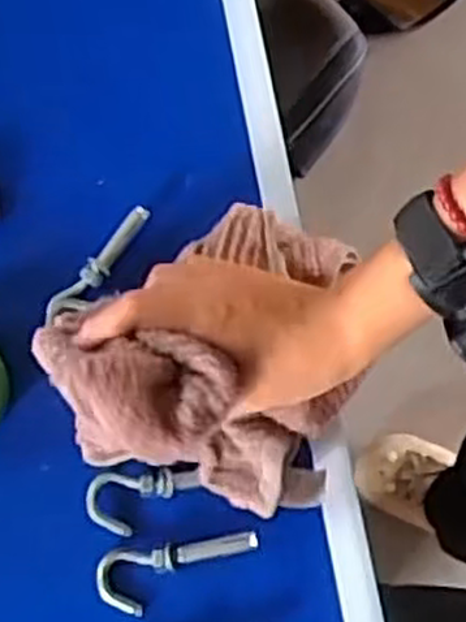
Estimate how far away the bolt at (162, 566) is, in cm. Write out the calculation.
Endpoints: (95, 571), (257, 549)
Real span ≈ 8.8 cm
Span in pixels = √((257 - 95)² + (571 - 549)²) = 163 px
Focal length ≈ 950 px
Distance from the camera = focal length × real span / span in pixels = 950 × 8.8 / 163 = 51.3 cm
